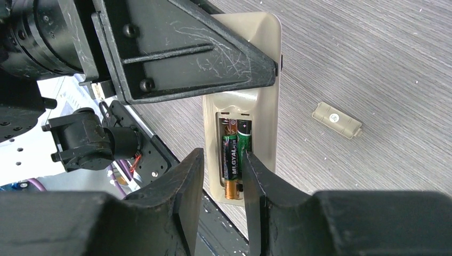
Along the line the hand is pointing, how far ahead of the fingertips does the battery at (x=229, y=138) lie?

0.007 m.

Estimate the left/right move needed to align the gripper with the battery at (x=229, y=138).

Right: 0.005 m.

